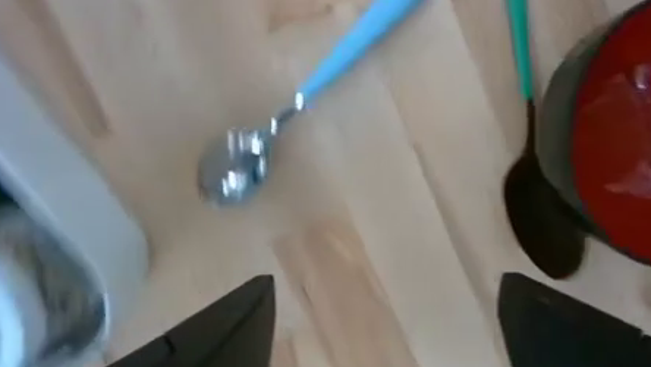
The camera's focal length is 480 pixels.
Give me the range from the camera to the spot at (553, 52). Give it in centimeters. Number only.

24.4

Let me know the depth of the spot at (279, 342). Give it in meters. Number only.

0.249

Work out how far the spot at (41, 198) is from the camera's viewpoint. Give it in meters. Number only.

0.162

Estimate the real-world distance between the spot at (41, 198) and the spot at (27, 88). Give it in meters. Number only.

0.089

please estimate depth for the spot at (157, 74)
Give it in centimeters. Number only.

23.2

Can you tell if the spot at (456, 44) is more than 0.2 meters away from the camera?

Yes

